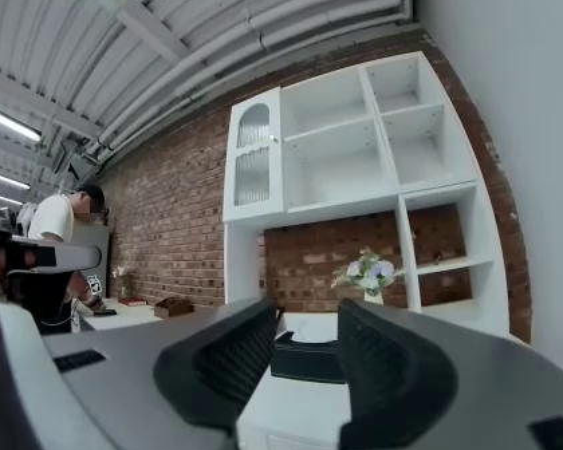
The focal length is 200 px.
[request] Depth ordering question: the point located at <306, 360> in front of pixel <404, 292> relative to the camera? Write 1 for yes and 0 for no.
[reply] 1
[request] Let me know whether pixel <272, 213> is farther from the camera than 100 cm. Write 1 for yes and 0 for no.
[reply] 0
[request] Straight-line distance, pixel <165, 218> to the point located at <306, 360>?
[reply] Approximately 155.5 cm.
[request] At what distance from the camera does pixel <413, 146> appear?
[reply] Approximately 77.3 cm.
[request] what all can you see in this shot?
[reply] A white shelving cabinet, a vase of flowers, a brick wall, ceiling pipes and lights, black gripper fingers, and a person in a cap off to the left.
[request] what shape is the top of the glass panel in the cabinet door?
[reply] Rounded arch
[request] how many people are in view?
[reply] There is one person.
